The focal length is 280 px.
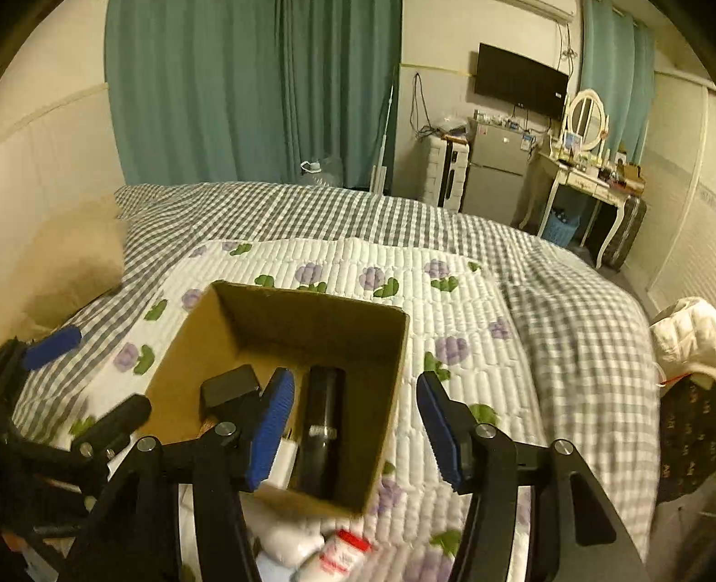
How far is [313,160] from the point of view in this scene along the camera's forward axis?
217.9 cm

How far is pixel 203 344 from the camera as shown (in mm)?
283

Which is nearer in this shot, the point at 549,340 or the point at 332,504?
the point at 332,504

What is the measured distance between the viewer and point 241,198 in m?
0.611

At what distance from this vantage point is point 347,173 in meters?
2.282

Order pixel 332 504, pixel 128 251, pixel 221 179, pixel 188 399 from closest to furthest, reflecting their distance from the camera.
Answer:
pixel 332 504 → pixel 188 399 → pixel 128 251 → pixel 221 179

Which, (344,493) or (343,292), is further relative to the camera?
(343,292)

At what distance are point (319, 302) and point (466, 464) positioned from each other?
8.98 inches

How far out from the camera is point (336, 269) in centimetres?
45.0

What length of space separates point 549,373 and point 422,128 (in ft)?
7.049

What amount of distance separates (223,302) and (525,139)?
2.006 metres

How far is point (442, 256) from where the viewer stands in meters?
0.477

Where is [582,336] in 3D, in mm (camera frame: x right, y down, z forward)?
(258, 49, 244)

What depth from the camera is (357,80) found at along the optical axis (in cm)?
177.0

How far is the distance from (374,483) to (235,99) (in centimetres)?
192.2

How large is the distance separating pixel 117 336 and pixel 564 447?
466mm

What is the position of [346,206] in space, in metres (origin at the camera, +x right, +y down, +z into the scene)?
(-0.024, -0.180, 0.580)

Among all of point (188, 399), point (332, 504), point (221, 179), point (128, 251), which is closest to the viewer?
point (332, 504)

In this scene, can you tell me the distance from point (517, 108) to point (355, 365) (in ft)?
7.474

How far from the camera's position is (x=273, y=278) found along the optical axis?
44.2 cm

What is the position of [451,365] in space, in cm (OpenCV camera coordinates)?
(11.2, 8.8, 31.4)

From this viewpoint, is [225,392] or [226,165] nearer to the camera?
[225,392]

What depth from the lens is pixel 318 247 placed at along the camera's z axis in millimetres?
487
